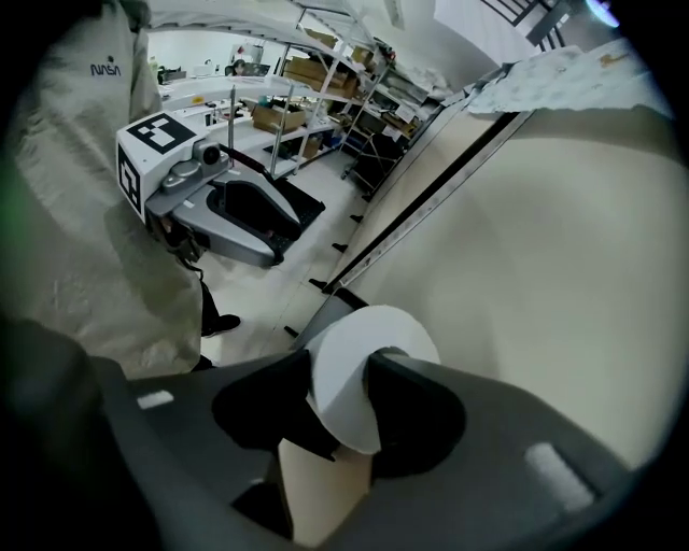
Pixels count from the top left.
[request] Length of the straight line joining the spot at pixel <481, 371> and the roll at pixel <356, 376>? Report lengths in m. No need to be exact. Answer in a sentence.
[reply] The distance of the spot at pixel <481, 371> from the roll at pixel <356, 376> is about 0.10 m.
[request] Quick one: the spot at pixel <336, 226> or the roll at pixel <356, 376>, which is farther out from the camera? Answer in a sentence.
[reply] Between the roll at pixel <356, 376> and the spot at pixel <336, 226>, the greater distance from the camera belongs to the spot at pixel <336, 226>.
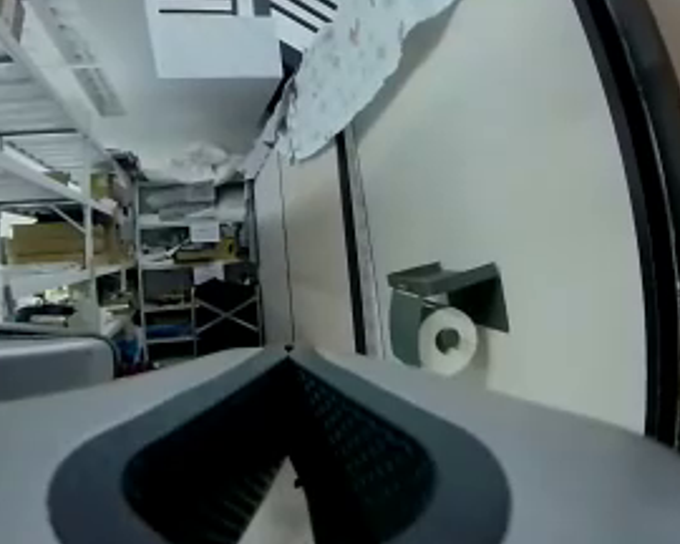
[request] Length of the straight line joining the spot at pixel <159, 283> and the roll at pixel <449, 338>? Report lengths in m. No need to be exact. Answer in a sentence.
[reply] The distance of the spot at pixel <159, 283> from the roll at pixel <449, 338> is about 3.64 m.
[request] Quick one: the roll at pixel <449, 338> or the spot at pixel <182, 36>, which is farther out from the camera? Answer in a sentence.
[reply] Between the spot at pixel <182, 36> and the roll at pixel <449, 338>, the greater distance from the camera belongs to the spot at pixel <182, 36>.
